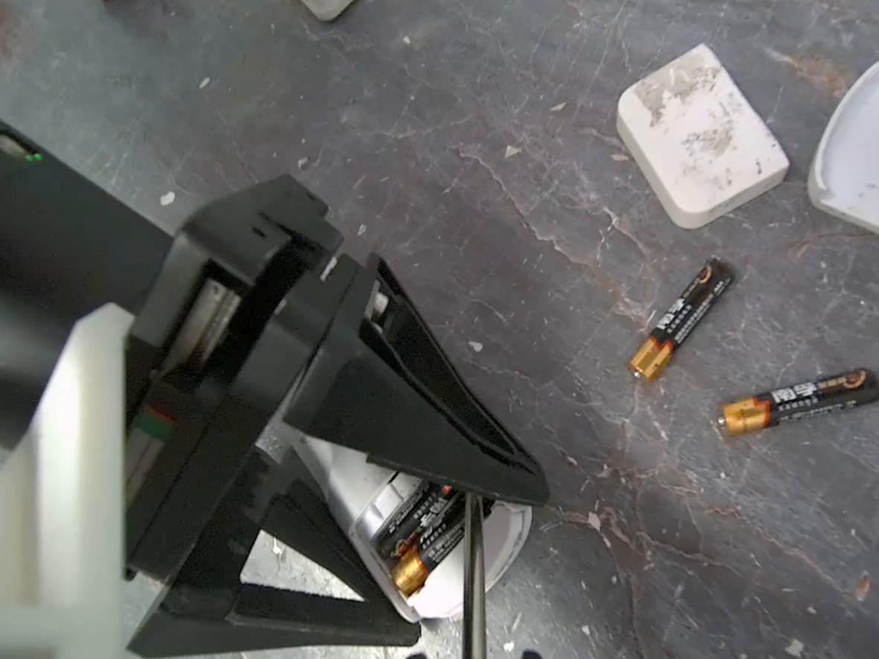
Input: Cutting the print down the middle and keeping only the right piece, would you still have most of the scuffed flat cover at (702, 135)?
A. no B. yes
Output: B
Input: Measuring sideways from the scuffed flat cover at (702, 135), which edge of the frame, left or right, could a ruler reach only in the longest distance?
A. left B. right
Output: A
